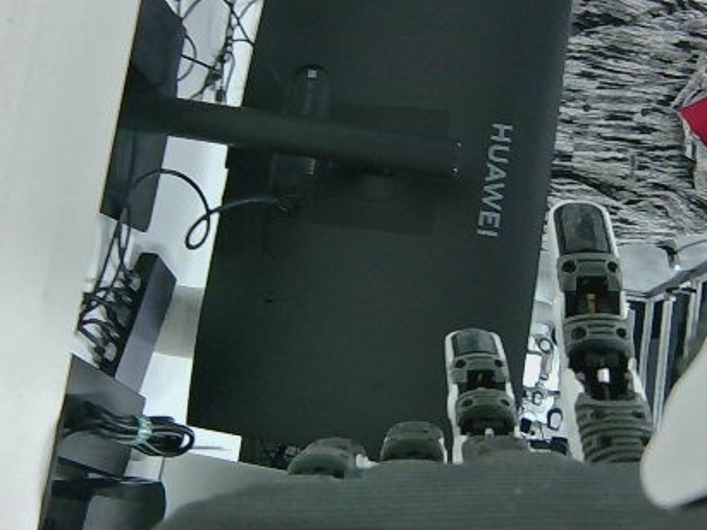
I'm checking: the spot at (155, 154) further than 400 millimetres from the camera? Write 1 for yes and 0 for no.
1
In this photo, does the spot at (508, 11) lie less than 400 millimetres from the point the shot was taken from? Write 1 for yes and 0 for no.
0
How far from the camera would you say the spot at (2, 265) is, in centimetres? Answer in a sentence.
The spot at (2, 265) sits 51.7 centimetres from the camera.
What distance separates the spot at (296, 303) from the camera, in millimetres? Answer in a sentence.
From the viewpoint of this photo, the spot at (296, 303) is 754 millimetres away.
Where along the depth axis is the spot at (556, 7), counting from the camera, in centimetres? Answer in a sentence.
The range from the camera to the spot at (556, 7) is 73.5 centimetres.
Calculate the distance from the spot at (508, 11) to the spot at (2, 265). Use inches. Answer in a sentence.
Measured in 3D, the distance from the spot at (508, 11) to the spot at (2, 265) is 19.5 inches.
